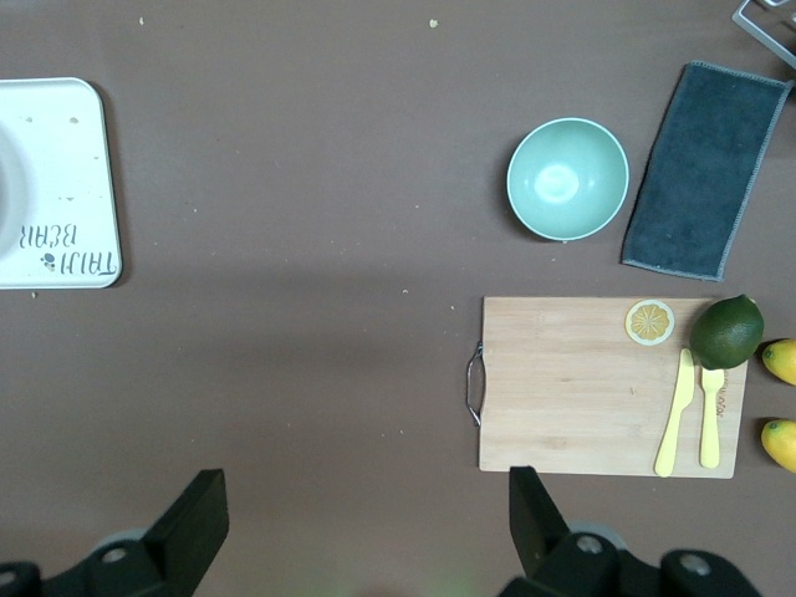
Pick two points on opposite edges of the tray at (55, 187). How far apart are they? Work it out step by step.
Real size ≈ 27.0 cm
Edges: (61, 78), (61, 289)
Size in the image = 289 − 78 = 211 px
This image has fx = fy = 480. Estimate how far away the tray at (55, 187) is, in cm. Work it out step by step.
Depth = focal length × real size ÷ size in the image = 480 × 27.0 ÷ 211 = 61.4 cm
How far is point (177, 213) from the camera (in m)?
0.623
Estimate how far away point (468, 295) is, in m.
0.614
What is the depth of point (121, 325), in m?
0.655
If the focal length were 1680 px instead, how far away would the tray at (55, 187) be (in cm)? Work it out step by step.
Depth = focal length × real size ÷ size in the image = 1680 × 27.0 ÷ 211 = 215.0 cm
